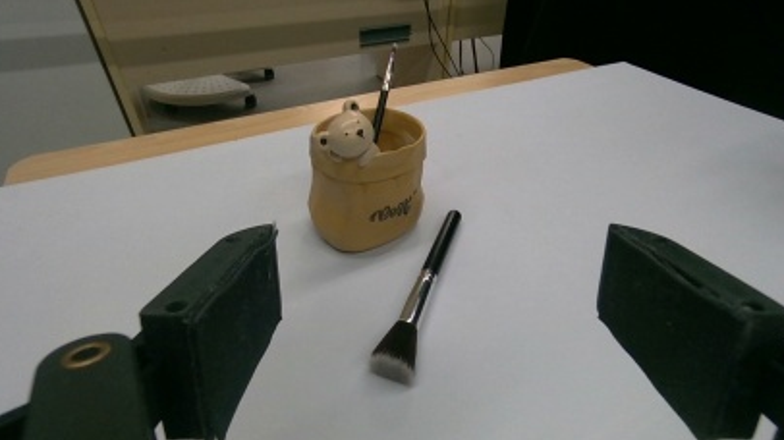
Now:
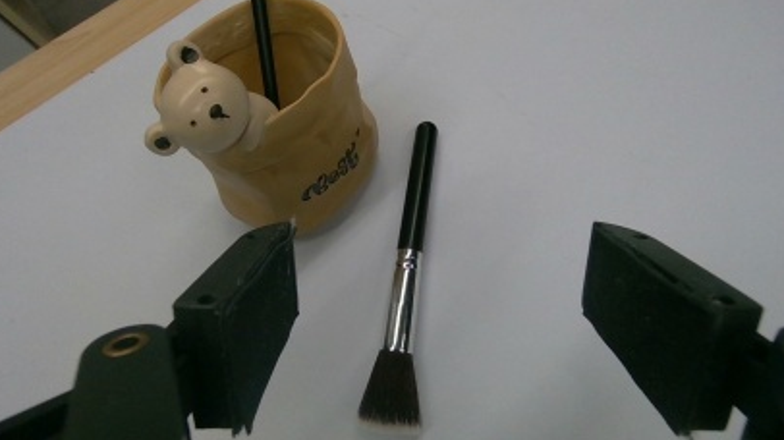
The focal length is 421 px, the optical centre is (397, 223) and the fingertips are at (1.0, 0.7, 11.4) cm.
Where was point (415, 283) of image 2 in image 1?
[430, 290]
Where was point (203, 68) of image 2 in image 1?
[359, 114]
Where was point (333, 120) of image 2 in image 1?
[407, 172]
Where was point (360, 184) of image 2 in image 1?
[404, 232]
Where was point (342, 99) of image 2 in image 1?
[415, 164]
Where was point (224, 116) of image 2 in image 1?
[362, 137]
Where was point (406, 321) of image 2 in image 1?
[419, 308]
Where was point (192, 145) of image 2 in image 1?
[338, 147]
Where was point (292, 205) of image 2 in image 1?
[362, 220]
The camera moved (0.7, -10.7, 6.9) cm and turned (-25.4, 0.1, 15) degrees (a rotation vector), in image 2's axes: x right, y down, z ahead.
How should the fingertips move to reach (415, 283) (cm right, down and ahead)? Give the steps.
Same point in image 1: (430, 290)
Lens distortion: small
With the camera's turn undone = (430, 290) rotated by (25.4, -0.1, -15) degrees = (422, 90)
Disparity in y = 90 - 283 = -193 px
Pixels from centre = 90 - 223 = -133 px
Depth = (focal length * move down - pixels from centre * move ahead) / disparity = (421 * (-10.7) - (-133) * 6.9) / (-193) = (-4504.7 - (-917.7)) / (-193) = -3587 / (-193) = 18.6 cm
Right of the camera = (x - centre x) * depth / focal length = (415 - 397) * 18.6 / 421 = 0.8 cm
Down from the camera = (y - centre y) * depth / focal length = (283 - 223) * 18.6 / 421 = 2.7 cm
From the fingertips = (right, down, depth) - fingertips = (0.8, 2.7, 18.6) - (1.0, 0.7, 11.4) = (-0.2, 2.0, 7.2) cm
Is that point where the fingertips would close? no
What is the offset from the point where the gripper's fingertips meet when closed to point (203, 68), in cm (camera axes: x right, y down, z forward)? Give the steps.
Same point in image 1: (359, 114)
Lens distortion: small
With the camera's turn undone = (359, 114) rotated by (25.4, -0.1, -15) degrees = (286, -107)
Disparity in y = -107 - 68 = -175 px
Pixels from centre = -107 - 223 = -330 px
Depth = (focal length * move down - pixels from centre * move ahead) / disparity = (421 * (-10.7) - (-330) * 6.9) / (-175) = (-4504.7 - (-2277)) / (-175) = -2227.7 / (-175) = 12.7 cm
Right of the camera = (x - centre x) * depth / focal length = (203 - 397) * 12.7 / 421 = -5.9 cm
Down from the camera = (y - centre y) * depth / focal length = (68 - 223) * 12.7 / 421 = -4.7 cm
From the fingertips = (right, down, depth) - fingertips = (-5.9, -4.7, 12.7) - (1.0, 0.7, 11.4) = (-6.9, -5.4, 1.3) cm
Is that point where the fingertips would close? no
